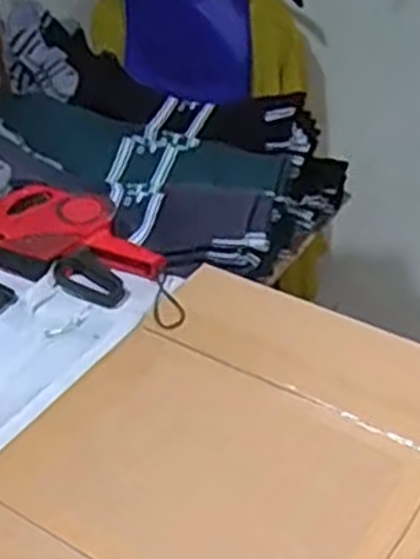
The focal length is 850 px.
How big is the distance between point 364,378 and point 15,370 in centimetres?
36.0

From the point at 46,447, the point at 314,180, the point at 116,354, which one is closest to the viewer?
the point at 46,447

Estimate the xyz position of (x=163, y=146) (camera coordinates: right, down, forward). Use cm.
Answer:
(-6.6, -18.2, 123.5)

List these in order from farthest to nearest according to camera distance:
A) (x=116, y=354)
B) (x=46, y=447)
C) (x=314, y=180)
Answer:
1. (x=314, y=180)
2. (x=116, y=354)
3. (x=46, y=447)

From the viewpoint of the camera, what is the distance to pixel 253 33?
1.656 meters

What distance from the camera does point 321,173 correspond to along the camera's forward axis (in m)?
1.257

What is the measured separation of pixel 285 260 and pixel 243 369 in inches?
15.25

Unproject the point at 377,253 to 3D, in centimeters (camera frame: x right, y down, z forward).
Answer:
(38.5, -5.6, 198.5)

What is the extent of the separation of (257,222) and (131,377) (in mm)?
266

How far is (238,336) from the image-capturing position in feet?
2.883

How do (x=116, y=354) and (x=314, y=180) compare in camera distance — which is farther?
(x=314, y=180)

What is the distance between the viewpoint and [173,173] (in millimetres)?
1219

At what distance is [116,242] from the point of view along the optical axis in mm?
1007

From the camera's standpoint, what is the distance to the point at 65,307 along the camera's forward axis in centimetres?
95.4

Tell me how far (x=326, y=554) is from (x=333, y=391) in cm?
19.2

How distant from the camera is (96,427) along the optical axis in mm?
800

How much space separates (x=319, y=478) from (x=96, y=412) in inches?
9.27

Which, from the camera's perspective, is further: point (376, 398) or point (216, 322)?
point (216, 322)

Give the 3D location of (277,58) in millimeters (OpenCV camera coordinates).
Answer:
(124, -404, 1670)

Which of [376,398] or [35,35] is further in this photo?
[35,35]

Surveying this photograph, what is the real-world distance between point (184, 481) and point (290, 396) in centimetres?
13.4

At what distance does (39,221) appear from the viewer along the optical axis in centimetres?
100.6

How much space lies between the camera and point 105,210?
1020 mm
